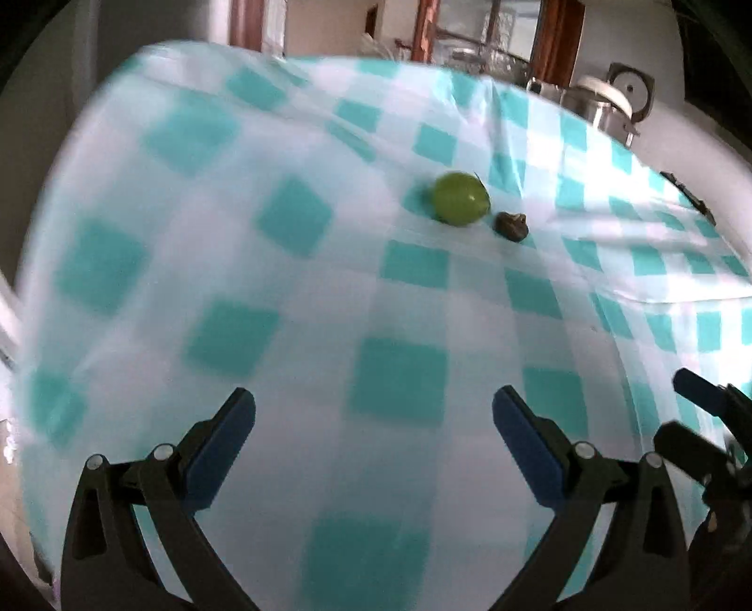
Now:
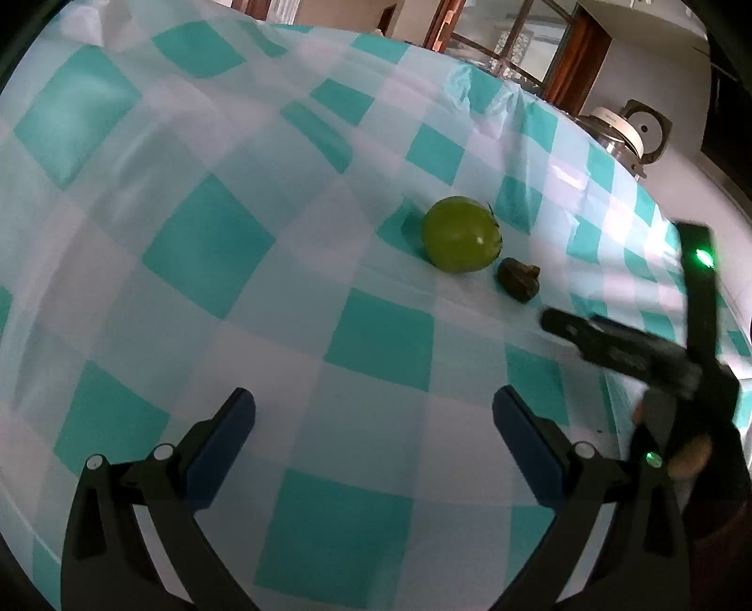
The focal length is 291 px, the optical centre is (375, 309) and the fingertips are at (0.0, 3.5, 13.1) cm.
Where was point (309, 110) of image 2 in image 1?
[336, 124]
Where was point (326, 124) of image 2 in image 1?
[350, 133]
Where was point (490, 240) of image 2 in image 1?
[479, 197]
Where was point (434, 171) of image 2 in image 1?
[436, 157]
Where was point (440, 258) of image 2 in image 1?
[446, 216]
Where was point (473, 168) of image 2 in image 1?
[466, 149]
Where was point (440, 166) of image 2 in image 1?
[440, 152]
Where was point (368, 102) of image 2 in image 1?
[378, 113]
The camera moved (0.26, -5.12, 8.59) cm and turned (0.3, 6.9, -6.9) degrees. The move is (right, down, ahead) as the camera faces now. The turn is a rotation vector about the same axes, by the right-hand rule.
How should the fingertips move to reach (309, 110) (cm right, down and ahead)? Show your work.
Same point in image 1: (336, 124)
Lens distortion: too large to triangulate
Estimated depth: about 16.2 cm
Right of the camera: about -4.6 cm
Down from the camera: about -13.6 cm
From the fingertips = (right, down, depth) - fingertips = (-4.6, -13.6, 16.2) - (0.0, 3.5, 13.1) = (-4.6, -17.1, 3.1) cm
Between the fingers? no
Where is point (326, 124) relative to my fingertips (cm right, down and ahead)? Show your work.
Same point in image 1: (350, 133)
Lens distortion: too large to triangulate
Estimated depth: about 17.8 cm
Right of the camera: about -3.5 cm
Down from the camera: about -13.4 cm
From the fingertips = (right, down, depth) - fingertips = (-3.5, -13.4, 17.8) - (0.0, 3.5, 13.1) = (-3.5, -16.9, 4.7) cm
Between the fingers? no
